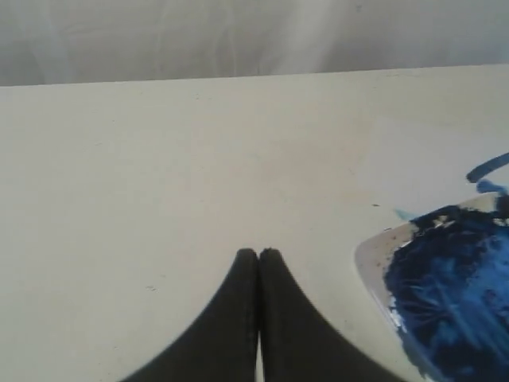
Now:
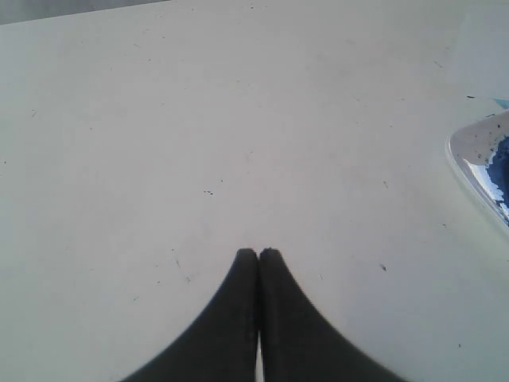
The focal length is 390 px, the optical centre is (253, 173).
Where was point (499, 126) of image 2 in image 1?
[394, 238]
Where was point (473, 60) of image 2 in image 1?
[381, 169]
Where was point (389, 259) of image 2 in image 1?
hidden
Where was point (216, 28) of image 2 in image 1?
[168, 115]
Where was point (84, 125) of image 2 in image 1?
[35, 212]
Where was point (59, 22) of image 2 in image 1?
[12, 93]
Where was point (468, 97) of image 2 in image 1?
[373, 205]
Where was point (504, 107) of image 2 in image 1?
[402, 218]
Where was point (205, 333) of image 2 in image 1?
on the gripper
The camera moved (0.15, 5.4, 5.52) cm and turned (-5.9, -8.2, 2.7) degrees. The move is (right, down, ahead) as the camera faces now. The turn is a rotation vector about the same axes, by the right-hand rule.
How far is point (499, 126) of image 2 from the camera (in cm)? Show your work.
In image 1: (394, 238)
Lens distortion: small
Corrected for the turn = (394, 238) rotated by (5.9, 8.2, -2.7) degrees = (461, 192)
Shift in y = 192 - 126 = 66 px
Pixels from centre = 192 - 173 = 19 px
Depth = (focal length · move down - pixels from centre · move ahead) / shift = (390 · 5.4 - 19 · 5.52) / 66 = (2106 - 104.88) / 66 = 2001.12 / 66 = 30.3 cm
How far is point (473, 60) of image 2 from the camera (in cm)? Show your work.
In image 1: (381, 169)
Lens distortion: small
Corrected for the turn = (381, 169) rotated by (5.9, 8.2, -2.7) degrees = (446, 119)
Shift in y = 119 - 60 = 59 px
Pixels from centre = 119 - 173 = -54 px
Depth = (focal length · move down - pixels from centre · move ahead) / shift = (390 · 5.4 - (-54) · 5.52) / 59 = (2106 - (-298.08)) / 59 = 2404.08 / 59 = 40.7 cm
